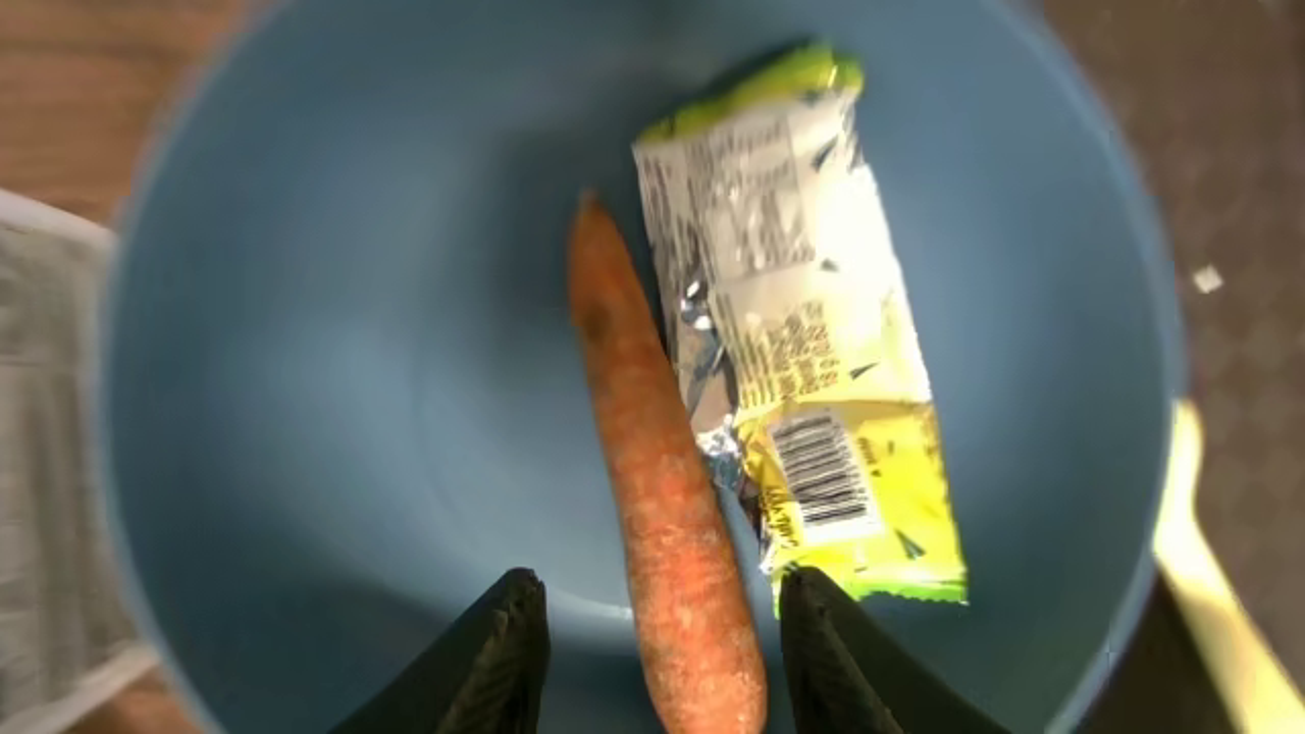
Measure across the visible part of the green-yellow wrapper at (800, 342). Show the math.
True size ~ 5.4 cm
Edges: (678, 369), (911, 318)
Size in pixels = sqrt((911 - 678)**2 + (369 - 318)**2) = 239 px
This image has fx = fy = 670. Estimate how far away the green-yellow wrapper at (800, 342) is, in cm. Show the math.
Distance from the camera = focal length * true size / size in pixels = 670 * 5.4 / 239 = 15.1 cm
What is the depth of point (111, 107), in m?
0.163
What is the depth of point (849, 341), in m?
0.149
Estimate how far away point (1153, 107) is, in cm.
17.9
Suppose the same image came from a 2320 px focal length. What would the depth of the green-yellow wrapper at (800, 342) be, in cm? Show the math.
Distance from the camera = focal length * true size / size in pixels = 2320 * 5.4 / 239 = 52.4 cm
